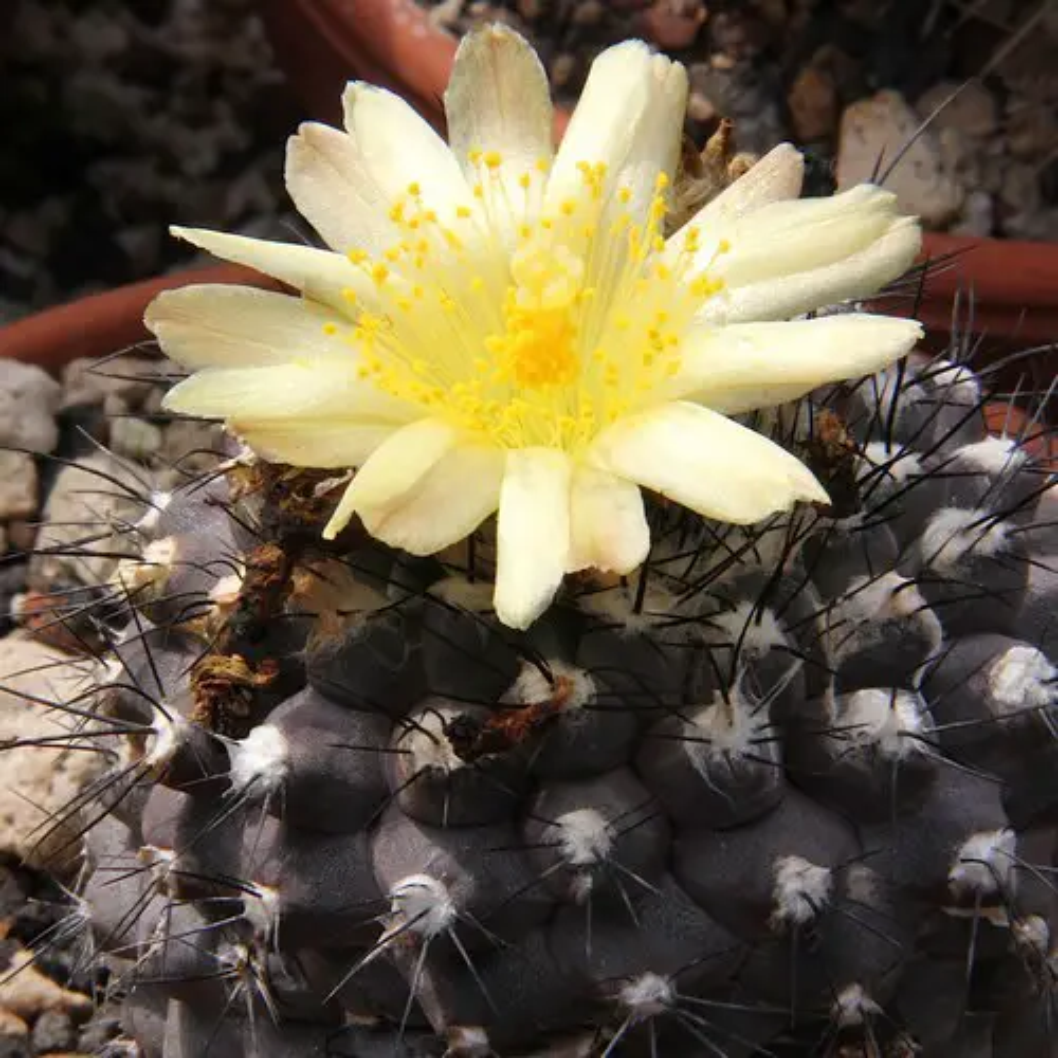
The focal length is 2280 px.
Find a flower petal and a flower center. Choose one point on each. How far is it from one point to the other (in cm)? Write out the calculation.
Flower petal: pixel (286, 394), depth: about 10.8 cm
Flower center: pixel (532, 309), depth: about 11.2 cm
Gap in the image plane: about 1.2 cm
Depth gap = 11.2 - 10.8 = 0.4 cm
Distance = sqrt(gap in the image plane^2 + depth gap^2) = sqrt(1.2^2 + 0.4^2) = 1.3 cm
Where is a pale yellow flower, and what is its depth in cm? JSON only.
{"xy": [536, 320], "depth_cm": 11.2}
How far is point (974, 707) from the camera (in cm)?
11.9
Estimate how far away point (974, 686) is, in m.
0.12
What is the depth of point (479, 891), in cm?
11.3
